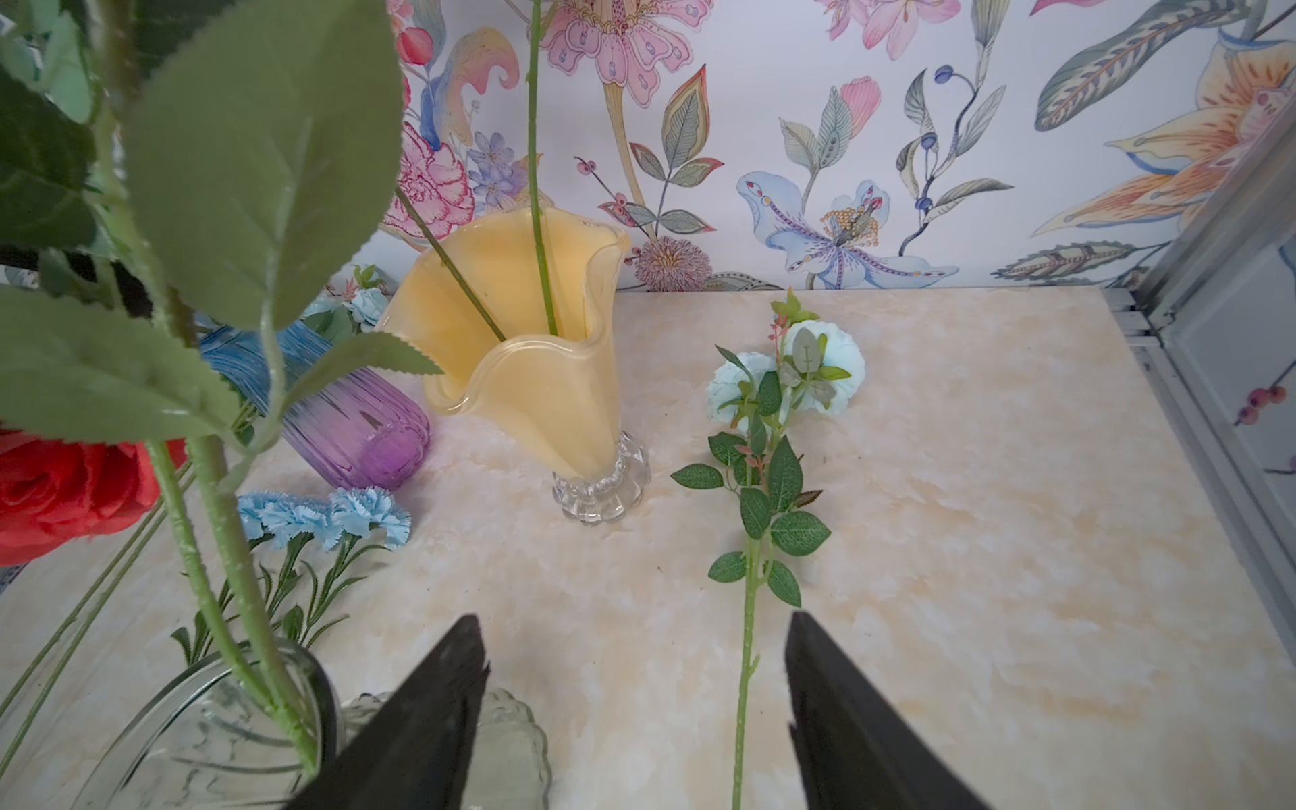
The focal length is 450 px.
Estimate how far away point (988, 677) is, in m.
0.29
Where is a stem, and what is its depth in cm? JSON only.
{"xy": [542, 262], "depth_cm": 29.7}
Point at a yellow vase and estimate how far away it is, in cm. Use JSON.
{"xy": [537, 381], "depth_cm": 23.3}
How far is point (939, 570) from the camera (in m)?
0.33
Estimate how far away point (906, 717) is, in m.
0.29
